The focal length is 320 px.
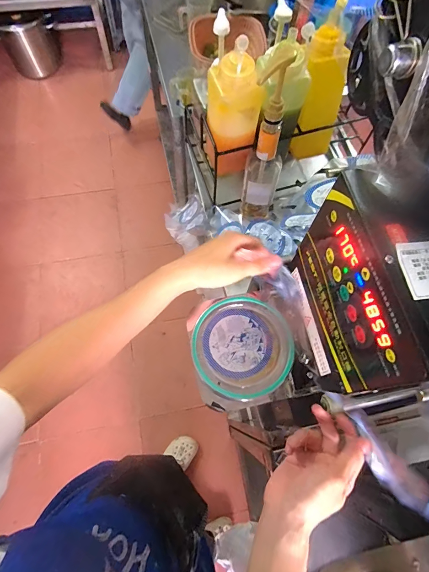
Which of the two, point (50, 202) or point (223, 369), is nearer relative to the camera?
point (223, 369)

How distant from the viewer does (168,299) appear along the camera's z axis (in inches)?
15.36

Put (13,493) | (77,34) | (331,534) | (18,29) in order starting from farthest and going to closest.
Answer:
(77,34), (18,29), (13,493), (331,534)

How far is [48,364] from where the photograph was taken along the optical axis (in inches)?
13.32

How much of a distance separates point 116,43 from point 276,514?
2.555m

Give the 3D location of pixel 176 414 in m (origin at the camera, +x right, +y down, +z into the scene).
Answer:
(-0.164, 0.553, 1.357)

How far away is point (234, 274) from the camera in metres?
0.397

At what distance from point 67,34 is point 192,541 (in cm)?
271.1

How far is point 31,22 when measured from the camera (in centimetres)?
190.2

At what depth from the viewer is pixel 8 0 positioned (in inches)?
74.06

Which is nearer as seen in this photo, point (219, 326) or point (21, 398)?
point (21, 398)

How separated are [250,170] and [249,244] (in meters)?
0.279

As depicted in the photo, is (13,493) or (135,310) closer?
(135,310)

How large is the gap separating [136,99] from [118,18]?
0.612 metres

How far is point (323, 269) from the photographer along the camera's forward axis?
1.142 feet

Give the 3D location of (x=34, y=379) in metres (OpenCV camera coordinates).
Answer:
(-0.189, 0.098, 0.332)

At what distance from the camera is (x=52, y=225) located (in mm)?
1584

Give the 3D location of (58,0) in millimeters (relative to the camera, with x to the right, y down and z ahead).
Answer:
(-950, -1740, 1925)

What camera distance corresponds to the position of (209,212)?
770 mm

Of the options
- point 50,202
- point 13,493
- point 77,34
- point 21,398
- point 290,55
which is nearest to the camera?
point 21,398

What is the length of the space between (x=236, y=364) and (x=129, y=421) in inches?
43.10

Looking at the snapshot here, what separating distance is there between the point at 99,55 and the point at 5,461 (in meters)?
2.680

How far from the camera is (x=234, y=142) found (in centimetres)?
59.9
